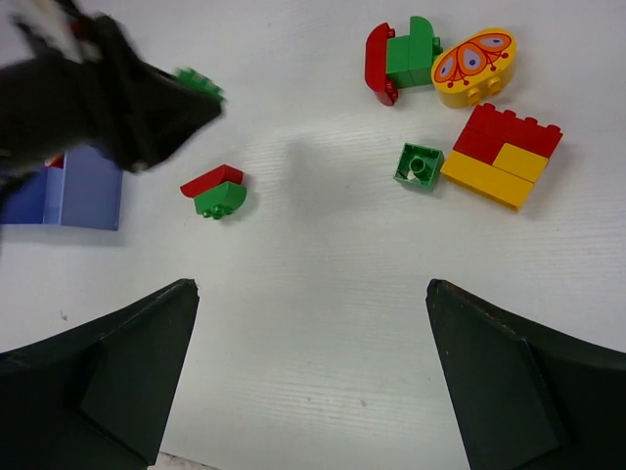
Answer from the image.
The image puts the small green square at (419,164) at a depth of 32.5 cm.
From the lens, the point at (326,324) is about 35.9 cm away.
Measured from the camera, the point at (582,254) is 27.6 cm away.
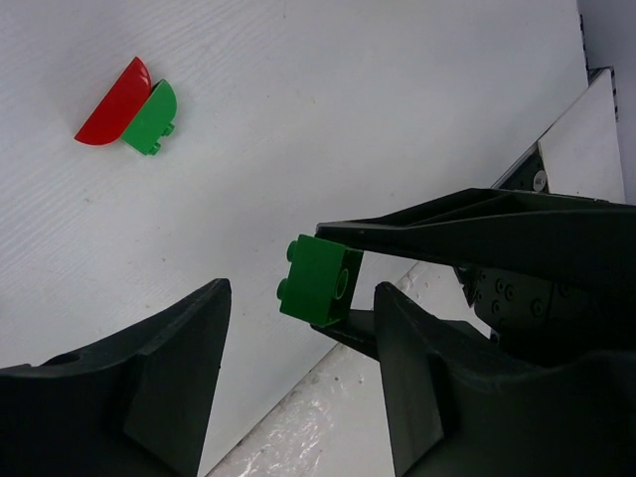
The image puts the rounded red lego at (114,101) at a depth of 23.4 cm.
From the lens, the rounded green lego at (154,117) is about 24.7 cm away.
Measured from the camera, the point at (545,147) is 52.5 cm away.
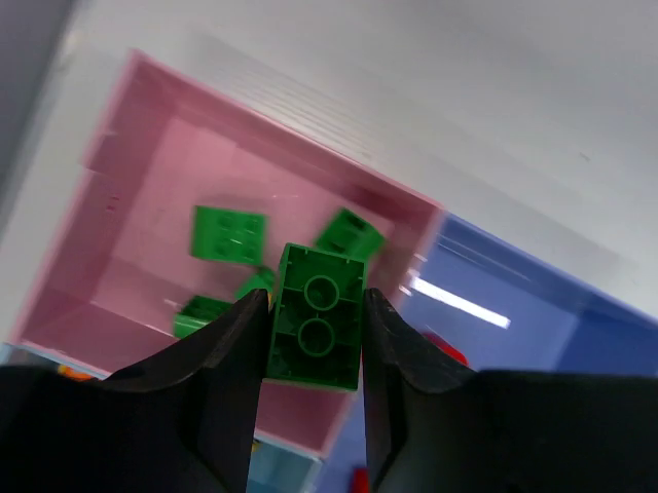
The image puts the pink container at (144,175) at a depth of 24.9 cm.
From the lens, the point at (115,72) is about 24.7 cm away.
Measured from the camera, the point at (305,283) is 13.2 cm away.
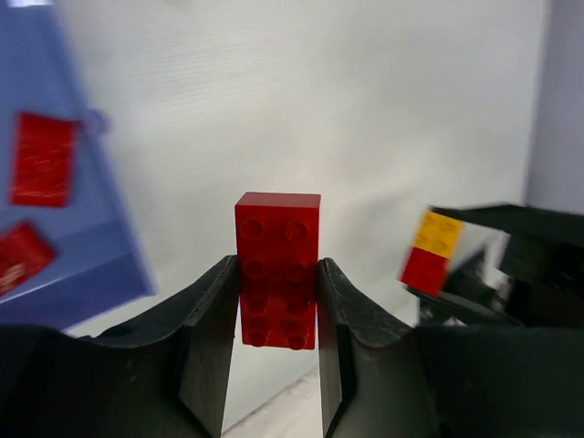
The image puts the red brick at (277,246) at a depth of 13.5 cm.
From the lens, the blue tray at (82,265) is about 27.4 cm away.
Measured from the camera, the point at (43,49) is 22.7 cm away.
